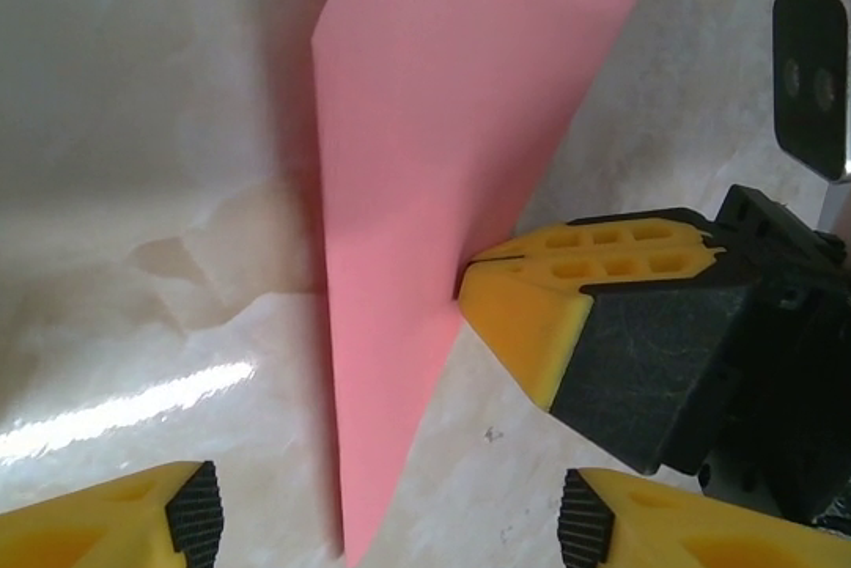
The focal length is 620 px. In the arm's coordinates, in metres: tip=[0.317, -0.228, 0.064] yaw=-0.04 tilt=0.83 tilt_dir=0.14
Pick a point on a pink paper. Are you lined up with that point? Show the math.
Pink paper: at (482, 0)
Going straight down, the gripper lands at: (210, 382)
Error right in the picture ≈ 0.081 m
Error up in the picture ≈ 0.077 m
Picture right, in the arm's axes = (cos(yaw), sin(yaw)) = (cos(-0.04), sin(-0.04)) = (0.999, -0.040)
Picture up, in the arm's axes = (-sin(yaw), cos(yaw)) = (0.040, 0.999)
Move = error right · picture right + error up · picture up = 0.081 · (0.999, -0.040) + 0.077 · (0.040, 0.999) = (0.084, 0.074) m
Goal = tip + move = (0.317, -0.228) + (0.084, 0.074) = (0.401, -0.154) m
Length of the move = √(0.084² + 0.074²) = 0.112 m
Lined up (within 0.02 m)? 0.112 ≥ 0.02, so no
